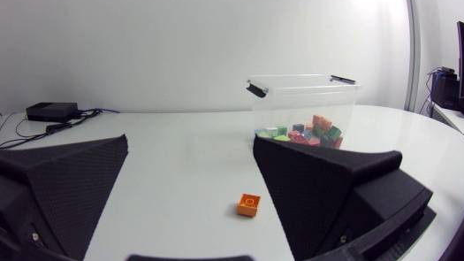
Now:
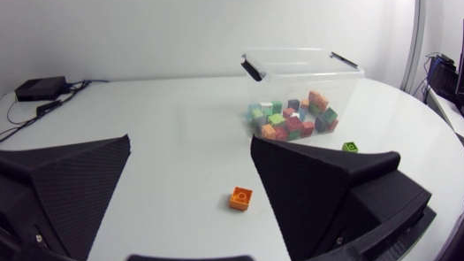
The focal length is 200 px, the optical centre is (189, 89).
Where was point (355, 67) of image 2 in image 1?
[354, 83]
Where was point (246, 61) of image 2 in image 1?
[251, 85]
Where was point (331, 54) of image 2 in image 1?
[331, 77]
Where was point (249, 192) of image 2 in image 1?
[257, 198]
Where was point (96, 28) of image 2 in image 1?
[112, 60]
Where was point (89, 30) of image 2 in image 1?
[105, 61]
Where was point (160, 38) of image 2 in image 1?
[171, 72]
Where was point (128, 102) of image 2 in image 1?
[138, 128]
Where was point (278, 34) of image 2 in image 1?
[282, 68]
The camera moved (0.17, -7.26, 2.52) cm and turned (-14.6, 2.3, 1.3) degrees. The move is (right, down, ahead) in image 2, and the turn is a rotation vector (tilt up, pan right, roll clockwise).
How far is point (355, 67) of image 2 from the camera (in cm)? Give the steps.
In image 1: (354, 83)
Lens distortion: too large to triangulate
Estimated depth: about 36.5 cm
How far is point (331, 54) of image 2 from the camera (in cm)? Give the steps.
In image 1: (331, 77)
Lens distortion: too large to triangulate
Estimated depth: about 45.3 cm
